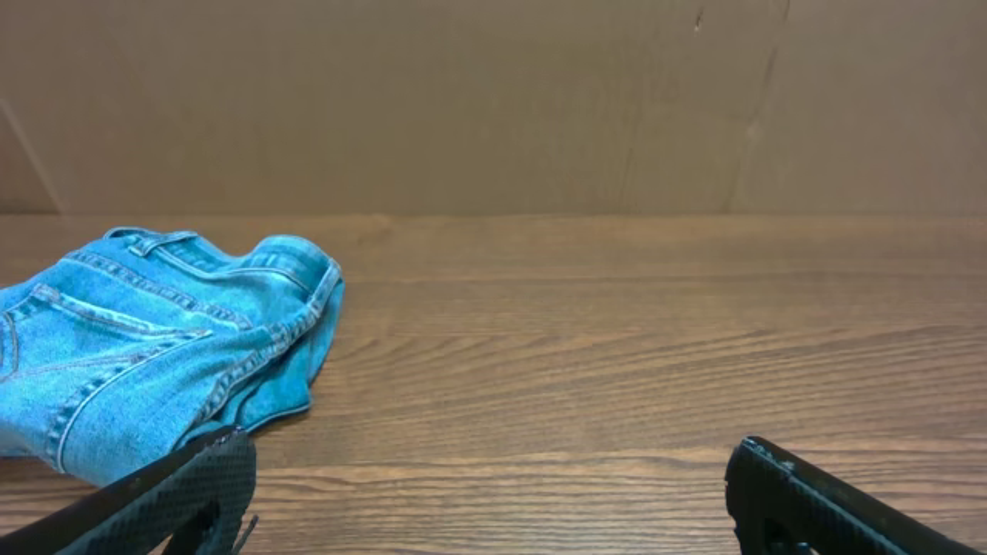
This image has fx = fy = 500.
gripper advance to level with the waistband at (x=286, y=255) ... 26.4 cm.
the jeans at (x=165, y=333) ahead of fingertips along the tool axis ... 18.8 cm.
the waistband lateral side vs the fingertips ... Left.
